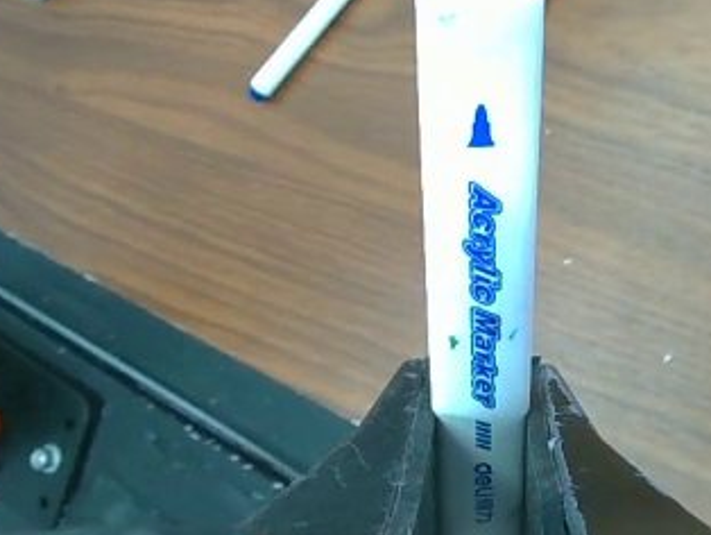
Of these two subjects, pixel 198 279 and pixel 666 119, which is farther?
pixel 198 279

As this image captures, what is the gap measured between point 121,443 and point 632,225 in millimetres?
260

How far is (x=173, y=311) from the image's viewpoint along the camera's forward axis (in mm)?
422

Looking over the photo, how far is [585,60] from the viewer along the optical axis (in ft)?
1.020

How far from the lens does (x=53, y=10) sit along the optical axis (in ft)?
1.644

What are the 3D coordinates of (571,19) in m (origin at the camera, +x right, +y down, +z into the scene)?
(0.078, -0.090, 0.316)

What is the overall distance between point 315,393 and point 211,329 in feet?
0.214

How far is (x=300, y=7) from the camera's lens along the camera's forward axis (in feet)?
1.298

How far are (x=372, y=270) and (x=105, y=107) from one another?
188mm

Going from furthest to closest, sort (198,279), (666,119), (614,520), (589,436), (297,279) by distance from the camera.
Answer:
(198,279) > (297,279) > (666,119) > (589,436) > (614,520)

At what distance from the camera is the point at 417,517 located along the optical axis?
8.5 cm

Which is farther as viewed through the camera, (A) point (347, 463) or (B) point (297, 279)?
(B) point (297, 279)

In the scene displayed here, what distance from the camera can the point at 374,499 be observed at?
0.292 ft

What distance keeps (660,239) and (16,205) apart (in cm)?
35.3

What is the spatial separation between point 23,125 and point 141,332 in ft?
0.487

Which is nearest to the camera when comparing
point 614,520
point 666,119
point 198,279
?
point 614,520

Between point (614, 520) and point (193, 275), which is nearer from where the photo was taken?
point (614, 520)

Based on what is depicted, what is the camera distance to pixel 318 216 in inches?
14.84

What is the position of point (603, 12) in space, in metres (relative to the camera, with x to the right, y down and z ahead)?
(0.088, -0.091, 0.309)

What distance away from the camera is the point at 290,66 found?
390 mm

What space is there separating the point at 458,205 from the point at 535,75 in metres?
0.016

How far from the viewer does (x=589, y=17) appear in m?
0.312

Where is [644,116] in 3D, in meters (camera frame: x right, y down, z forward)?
(0.099, -0.052, 0.295)
